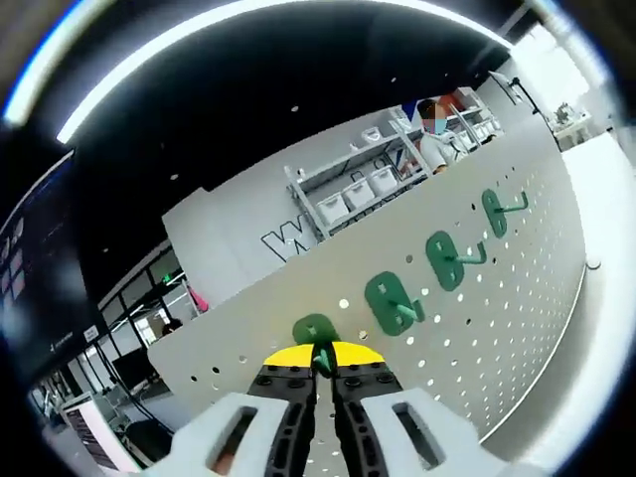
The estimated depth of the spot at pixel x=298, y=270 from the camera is 12.2 centimeters.
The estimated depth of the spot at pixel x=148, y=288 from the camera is 279.7 centimeters.
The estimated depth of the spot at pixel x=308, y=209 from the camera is 200.3 centimeters.
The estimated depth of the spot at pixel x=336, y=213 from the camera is 209.9 centimeters.
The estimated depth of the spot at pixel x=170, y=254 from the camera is 289.5 centimeters.
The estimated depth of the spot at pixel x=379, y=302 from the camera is 12.5 centimeters.
